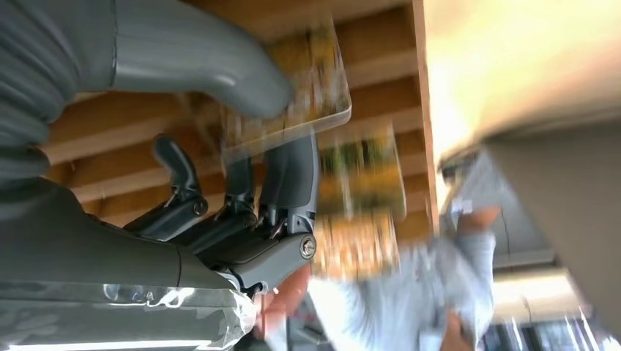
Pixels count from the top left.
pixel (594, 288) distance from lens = 19.0 centimeters.
